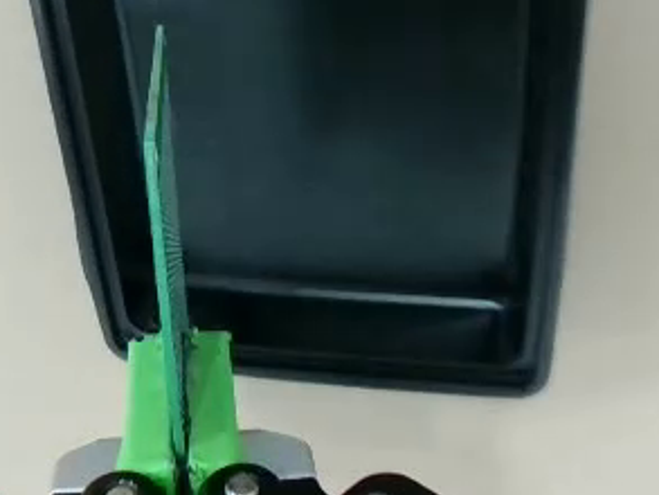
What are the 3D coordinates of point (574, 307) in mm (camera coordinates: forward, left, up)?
(256, -80, -20)

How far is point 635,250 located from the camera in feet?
0.792

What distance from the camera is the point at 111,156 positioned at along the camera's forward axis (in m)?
0.227

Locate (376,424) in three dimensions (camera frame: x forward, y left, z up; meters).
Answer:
(0.298, -0.018, -0.066)

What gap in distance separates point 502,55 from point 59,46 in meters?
0.118

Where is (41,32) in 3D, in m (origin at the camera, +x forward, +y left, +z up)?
(0.193, 0.073, 0.055)

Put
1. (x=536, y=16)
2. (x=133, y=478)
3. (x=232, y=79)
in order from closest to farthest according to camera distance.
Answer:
(x=133, y=478)
(x=536, y=16)
(x=232, y=79)

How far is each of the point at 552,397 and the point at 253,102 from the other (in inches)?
5.79

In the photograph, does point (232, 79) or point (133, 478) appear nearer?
point (133, 478)

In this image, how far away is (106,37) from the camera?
0.215 m

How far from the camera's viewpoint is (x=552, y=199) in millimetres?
203

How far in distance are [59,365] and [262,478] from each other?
0.224 m

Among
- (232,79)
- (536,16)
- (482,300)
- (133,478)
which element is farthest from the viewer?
(482,300)

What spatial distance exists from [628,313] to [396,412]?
0.091 meters

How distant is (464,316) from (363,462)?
0.294 ft

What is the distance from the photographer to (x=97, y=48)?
0.693 feet

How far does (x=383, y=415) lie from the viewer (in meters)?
0.296

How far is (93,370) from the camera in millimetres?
306

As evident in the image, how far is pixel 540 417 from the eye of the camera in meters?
0.285

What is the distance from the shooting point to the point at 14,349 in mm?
308

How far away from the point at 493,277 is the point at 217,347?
0.132m

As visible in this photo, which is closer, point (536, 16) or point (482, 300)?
point (536, 16)
